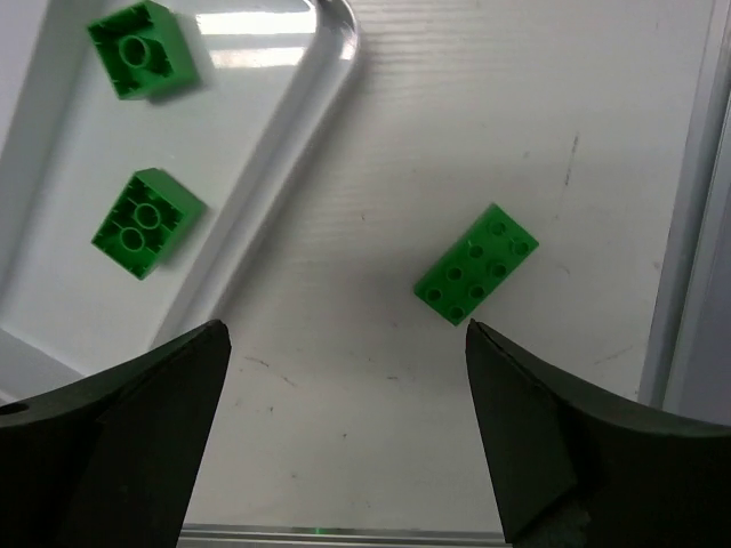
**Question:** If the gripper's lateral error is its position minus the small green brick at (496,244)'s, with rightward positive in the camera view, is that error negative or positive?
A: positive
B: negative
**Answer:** B: negative

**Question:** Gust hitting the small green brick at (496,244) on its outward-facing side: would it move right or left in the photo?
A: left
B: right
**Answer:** A: left

